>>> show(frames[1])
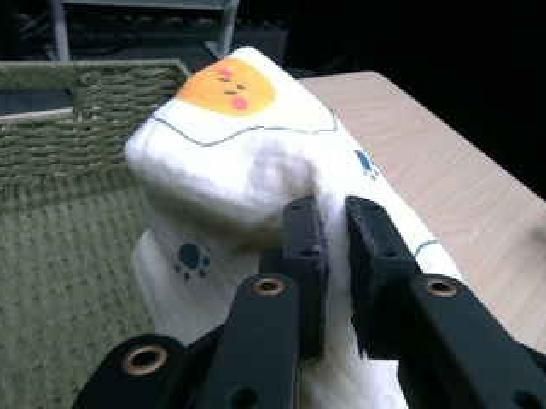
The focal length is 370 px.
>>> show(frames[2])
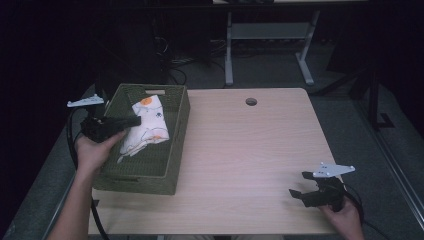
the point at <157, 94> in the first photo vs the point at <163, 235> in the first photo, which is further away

The point at <157, 94> in the first photo

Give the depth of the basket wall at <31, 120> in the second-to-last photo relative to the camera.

309 mm

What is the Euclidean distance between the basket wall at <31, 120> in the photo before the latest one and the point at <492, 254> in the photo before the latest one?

513 mm

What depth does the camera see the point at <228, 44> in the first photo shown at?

1934 mm

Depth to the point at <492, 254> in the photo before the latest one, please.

454 mm

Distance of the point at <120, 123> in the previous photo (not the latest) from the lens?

348 mm

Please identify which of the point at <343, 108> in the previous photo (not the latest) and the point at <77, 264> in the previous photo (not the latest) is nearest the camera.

The point at <77, 264> in the previous photo (not the latest)

